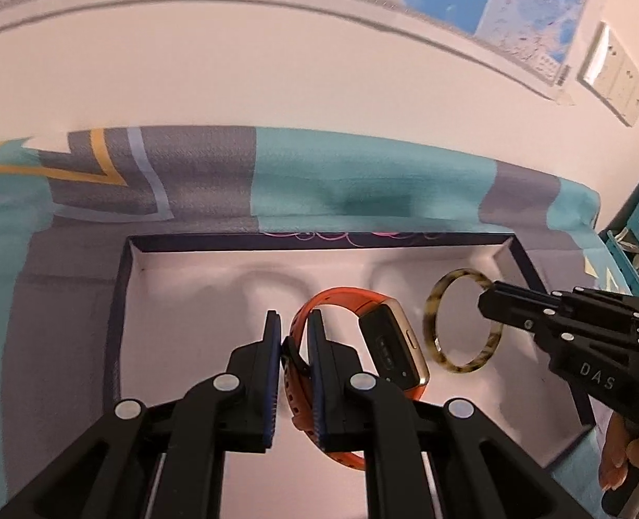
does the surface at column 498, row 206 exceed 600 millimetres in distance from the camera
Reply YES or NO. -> NO.
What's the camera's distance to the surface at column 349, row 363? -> Approx. 9.0 centimetres.
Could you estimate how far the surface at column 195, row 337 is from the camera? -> Approx. 16.0 centimetres.
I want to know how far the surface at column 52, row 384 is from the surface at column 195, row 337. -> Approx. 8.9 centimetres.
